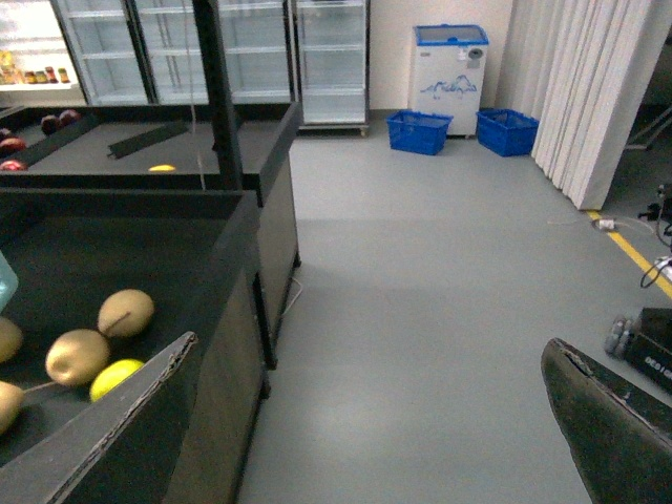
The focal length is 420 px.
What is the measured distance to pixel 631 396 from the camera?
0.077 meters

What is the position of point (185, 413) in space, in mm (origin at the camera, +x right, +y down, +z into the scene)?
(-33, 34, 91)

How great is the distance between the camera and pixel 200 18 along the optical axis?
849 mm

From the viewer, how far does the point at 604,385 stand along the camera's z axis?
0.080m

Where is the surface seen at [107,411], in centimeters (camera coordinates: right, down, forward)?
(-4.0, 2.7, 7.2)

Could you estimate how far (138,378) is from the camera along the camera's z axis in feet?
0.263

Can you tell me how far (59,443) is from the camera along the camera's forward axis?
6.5 centimetres

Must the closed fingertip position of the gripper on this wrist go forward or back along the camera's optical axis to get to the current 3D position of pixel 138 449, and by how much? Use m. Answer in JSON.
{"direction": "back", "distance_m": 0.027}

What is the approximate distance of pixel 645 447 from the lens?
0.232 feet

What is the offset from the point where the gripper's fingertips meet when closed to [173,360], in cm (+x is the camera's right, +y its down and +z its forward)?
(-4.1, -0.1, -1.5)

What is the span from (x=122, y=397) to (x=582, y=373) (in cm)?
9.0

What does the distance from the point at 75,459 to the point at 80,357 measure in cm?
66.8

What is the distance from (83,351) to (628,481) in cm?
71.1

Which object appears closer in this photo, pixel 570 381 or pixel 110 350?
pixel 570 381

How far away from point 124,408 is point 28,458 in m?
0.014

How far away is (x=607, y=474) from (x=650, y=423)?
0.64 inches

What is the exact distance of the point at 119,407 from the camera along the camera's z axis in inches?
2.84

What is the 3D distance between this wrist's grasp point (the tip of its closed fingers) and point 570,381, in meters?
0.044

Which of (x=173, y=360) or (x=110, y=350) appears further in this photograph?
(x=110, y=350)

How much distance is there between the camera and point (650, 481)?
70 millimetres

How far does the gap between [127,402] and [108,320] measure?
2.275ft

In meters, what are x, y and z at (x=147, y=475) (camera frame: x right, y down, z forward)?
(-0.035, 0.041, 0.077)

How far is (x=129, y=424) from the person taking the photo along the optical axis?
0.070 meters

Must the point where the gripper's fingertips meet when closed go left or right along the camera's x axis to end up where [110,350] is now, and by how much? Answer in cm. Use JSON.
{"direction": "left", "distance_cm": 37.4}
